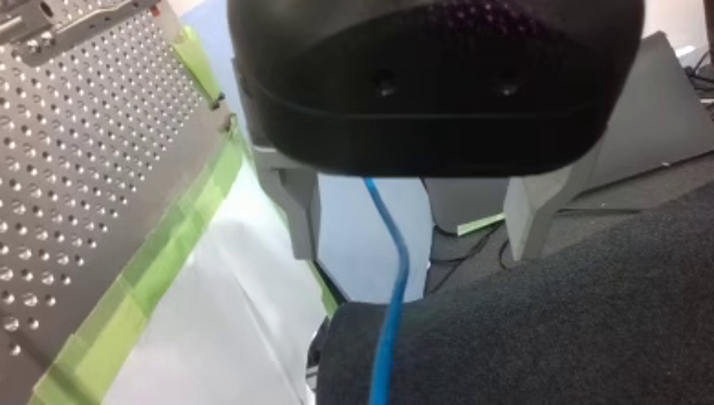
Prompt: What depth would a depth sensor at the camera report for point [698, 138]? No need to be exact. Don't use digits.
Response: One thousand one hundred five millimetres

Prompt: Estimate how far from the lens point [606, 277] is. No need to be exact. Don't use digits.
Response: Six hundred eighty-nine millimetres

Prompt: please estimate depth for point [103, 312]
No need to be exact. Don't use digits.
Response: Three hundred seventy millimetres

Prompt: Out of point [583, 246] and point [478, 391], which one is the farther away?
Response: Point [583, 246]

